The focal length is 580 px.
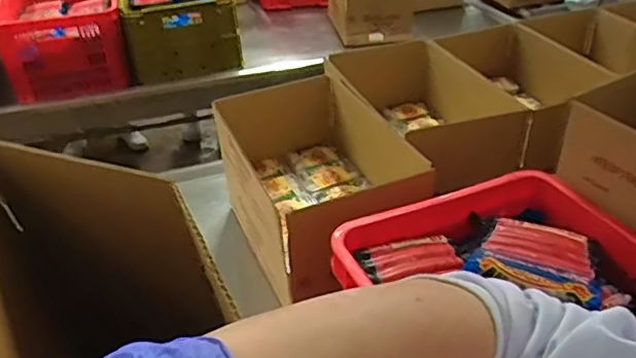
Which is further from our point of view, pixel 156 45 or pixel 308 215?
pixel 156 45

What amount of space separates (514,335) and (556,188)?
62.3 centimetres

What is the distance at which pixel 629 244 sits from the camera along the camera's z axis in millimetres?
702

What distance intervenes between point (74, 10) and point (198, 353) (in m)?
2.017

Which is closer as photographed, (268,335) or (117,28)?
(268,335)

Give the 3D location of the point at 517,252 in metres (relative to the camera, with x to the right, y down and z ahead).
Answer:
(0.249, 0.092, 0.721)

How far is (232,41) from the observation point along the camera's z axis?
178.1cm

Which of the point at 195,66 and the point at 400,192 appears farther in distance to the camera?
the point at 195,66

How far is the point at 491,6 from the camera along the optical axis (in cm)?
205.5

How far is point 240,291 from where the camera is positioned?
106.5 cm

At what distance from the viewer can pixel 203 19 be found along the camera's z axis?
5.735 ft

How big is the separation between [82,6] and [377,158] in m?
1.371

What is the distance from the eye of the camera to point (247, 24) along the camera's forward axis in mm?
2265

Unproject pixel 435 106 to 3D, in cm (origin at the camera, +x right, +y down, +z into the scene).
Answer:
(27.0, -16.6, 132.2)

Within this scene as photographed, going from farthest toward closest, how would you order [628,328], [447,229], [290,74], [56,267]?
[290,74], [447,229], [56,267], [628,328]

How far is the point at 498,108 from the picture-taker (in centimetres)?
116.6

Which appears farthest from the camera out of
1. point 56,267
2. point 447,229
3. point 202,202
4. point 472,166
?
point 202,202

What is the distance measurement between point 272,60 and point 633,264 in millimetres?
1722

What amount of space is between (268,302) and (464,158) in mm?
443

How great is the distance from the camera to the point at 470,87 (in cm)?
115.4

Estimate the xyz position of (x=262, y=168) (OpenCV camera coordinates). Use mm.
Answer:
(-111, -22, 1162)

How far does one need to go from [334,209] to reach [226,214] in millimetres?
390

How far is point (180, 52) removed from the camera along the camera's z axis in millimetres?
1767
